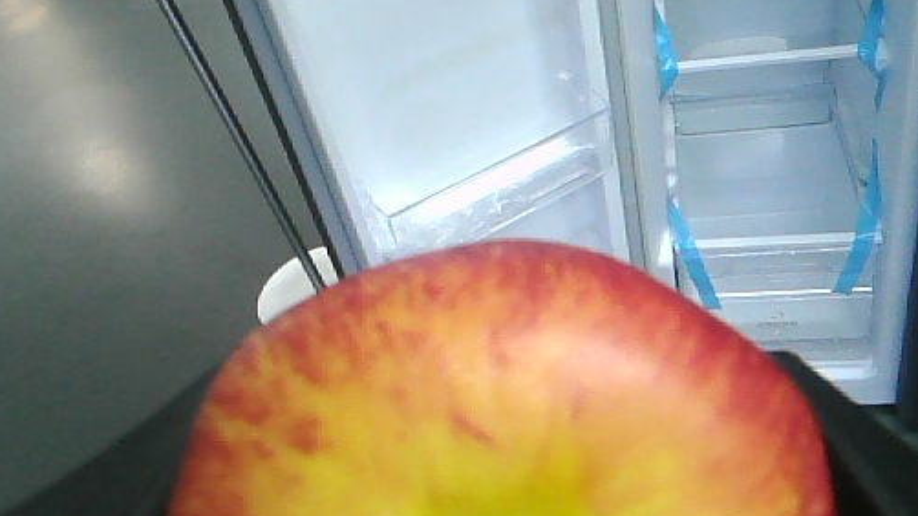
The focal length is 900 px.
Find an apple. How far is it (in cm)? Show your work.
Position in the image: (498, 445)
Edges: (189, 448), (821, 448)
Apparent span = 821 - 189 = 632 px
True span ≈ 6.2 cm
Distance = focal length · true span / apparent span = 900 · 6.2 / 632 = 8.8 cm
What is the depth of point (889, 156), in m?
1.219
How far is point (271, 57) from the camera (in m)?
0.806
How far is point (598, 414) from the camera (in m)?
0.084
